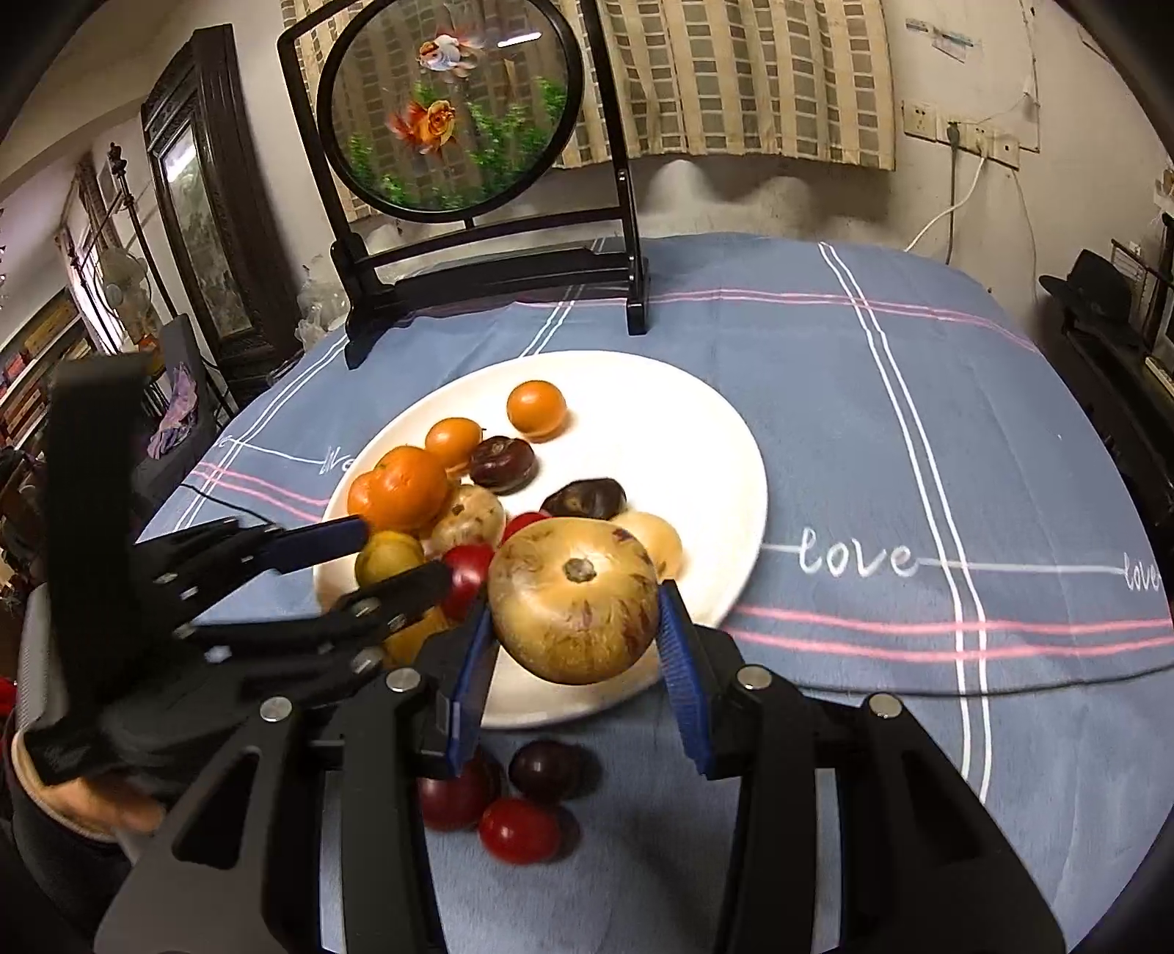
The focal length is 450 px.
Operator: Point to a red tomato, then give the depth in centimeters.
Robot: (x=522, y=830), 12.4 centimetres
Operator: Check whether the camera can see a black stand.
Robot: Yes.
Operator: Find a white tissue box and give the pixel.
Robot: No white tissue box in view.
